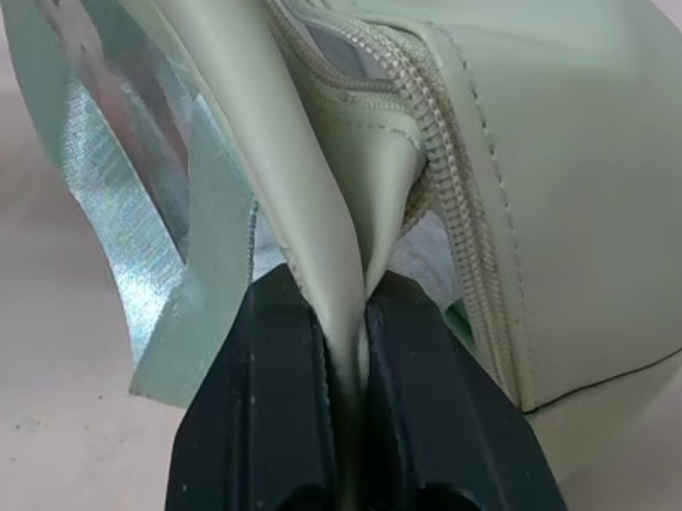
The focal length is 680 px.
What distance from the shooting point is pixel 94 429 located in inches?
8.72

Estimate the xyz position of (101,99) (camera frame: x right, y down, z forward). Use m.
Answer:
(-0.068, -0.044, 0.184)

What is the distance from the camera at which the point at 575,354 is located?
102 millimetres

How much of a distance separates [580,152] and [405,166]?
2.5cm

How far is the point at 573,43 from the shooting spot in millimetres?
97

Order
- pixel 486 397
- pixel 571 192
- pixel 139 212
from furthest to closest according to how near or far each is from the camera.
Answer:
pixel 139 212 → pixel 571 192 → pixel 486 397

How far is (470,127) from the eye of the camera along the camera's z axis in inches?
3.18

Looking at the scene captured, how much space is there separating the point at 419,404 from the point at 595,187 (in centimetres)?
4.6

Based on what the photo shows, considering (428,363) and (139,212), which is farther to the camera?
(139,212)

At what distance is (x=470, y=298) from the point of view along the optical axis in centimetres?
8.9

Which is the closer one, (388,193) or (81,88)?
(388,193)

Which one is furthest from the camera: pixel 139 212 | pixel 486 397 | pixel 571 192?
pixel 139 212

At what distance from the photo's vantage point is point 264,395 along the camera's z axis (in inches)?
2.53

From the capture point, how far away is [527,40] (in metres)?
0.090

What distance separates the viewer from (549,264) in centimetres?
9.3

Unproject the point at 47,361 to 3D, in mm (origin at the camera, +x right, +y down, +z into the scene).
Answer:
(-106, 39, 236)

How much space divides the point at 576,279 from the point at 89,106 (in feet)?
0.480

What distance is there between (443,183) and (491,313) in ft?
0.064

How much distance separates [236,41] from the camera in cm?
7.9

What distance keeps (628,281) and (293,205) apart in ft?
0.182

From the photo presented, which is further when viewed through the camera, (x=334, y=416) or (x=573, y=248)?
(x=573, y=248)

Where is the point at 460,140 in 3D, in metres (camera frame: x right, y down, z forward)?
(0.014, -0.013, 0.081)
